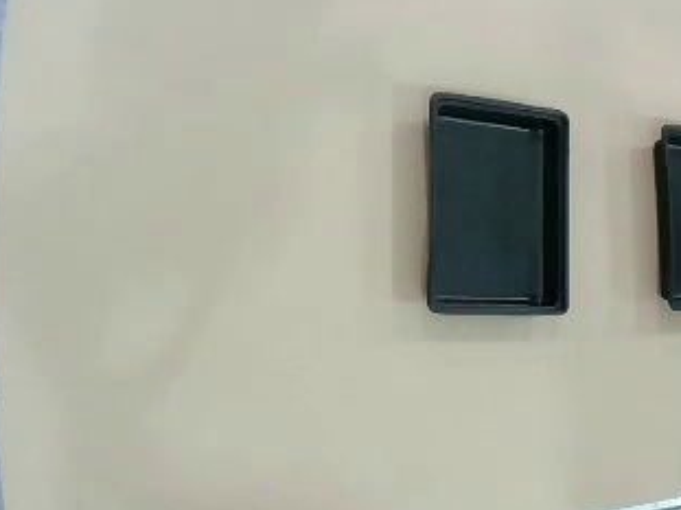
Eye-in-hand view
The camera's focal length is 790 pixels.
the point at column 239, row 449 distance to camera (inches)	24
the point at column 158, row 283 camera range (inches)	24
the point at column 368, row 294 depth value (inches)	26
